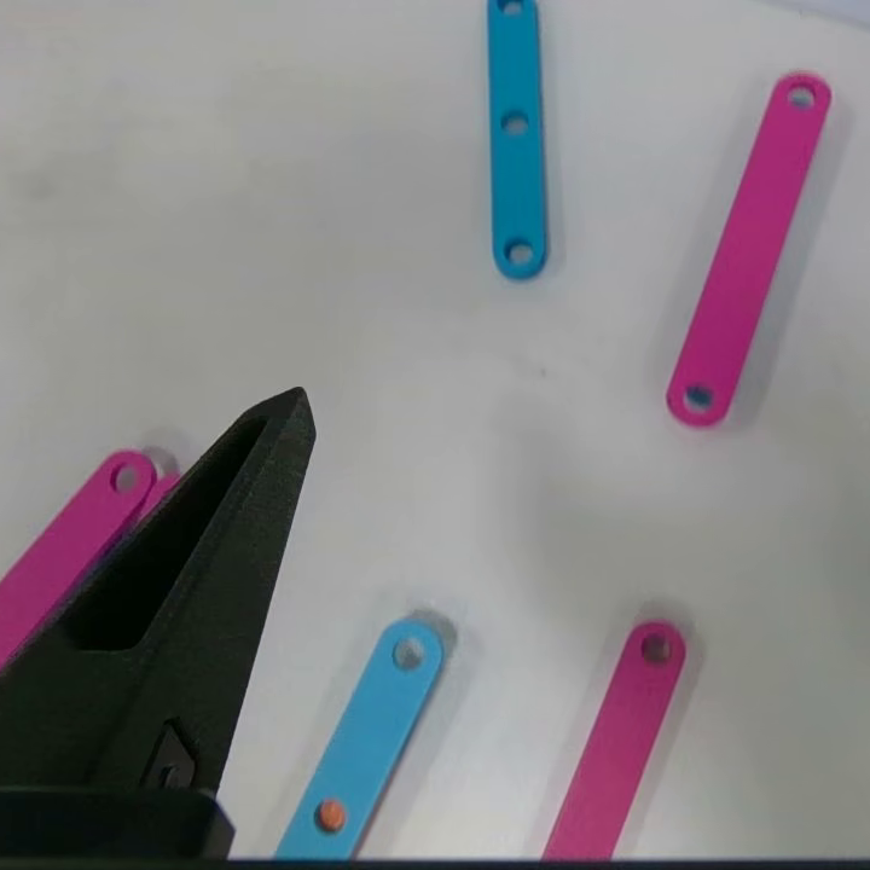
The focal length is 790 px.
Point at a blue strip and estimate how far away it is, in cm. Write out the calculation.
Pixel: (388, 699)
Edge pixels: (334, 732), (396, 762)
Size in pixels = sqrt((396 - 334)^2 + (762 - 732)^2) = 69 px
True size: about 2.0 cm
Distance = focal length * true size / size in pixels = 790 * 2.0 / 69 = 22.9 cm
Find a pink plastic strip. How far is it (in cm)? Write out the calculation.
Pixel: (726, 315)
Edge pixels: (720, 240), (778, 259)
Size in pixels = sqrt((778 - 720)^2 + (259 - 240)^2) = 61 px
True size: about 2.0 cm
Distance = focal length * true size / size in pixels = 790 * 2.0 / 61 = 25.9 cm
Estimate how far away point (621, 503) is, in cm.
24.9
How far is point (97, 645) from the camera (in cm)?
8.1
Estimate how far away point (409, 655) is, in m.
0.24
